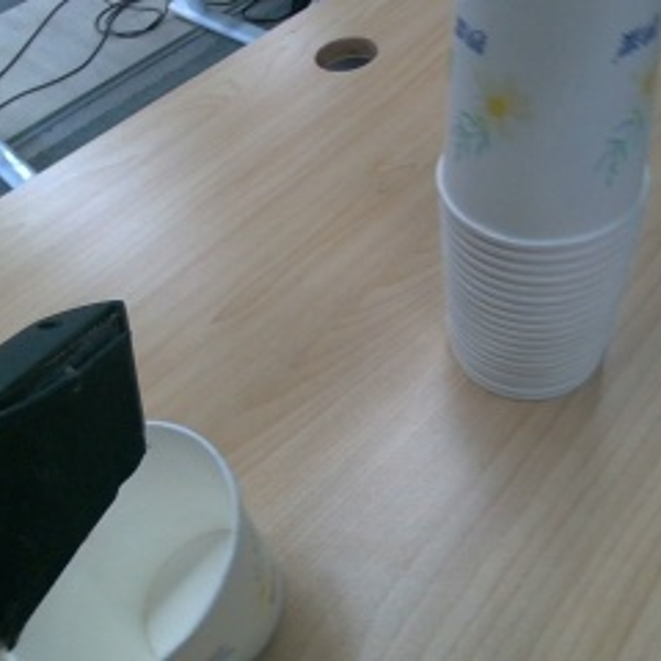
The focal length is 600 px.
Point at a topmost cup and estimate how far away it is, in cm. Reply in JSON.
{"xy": [552, 75], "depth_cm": 15.1}
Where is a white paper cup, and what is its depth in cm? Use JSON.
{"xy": [166, 590], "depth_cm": 23.6}
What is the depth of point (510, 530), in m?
0.234
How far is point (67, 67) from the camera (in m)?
1.678
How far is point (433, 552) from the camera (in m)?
0.233
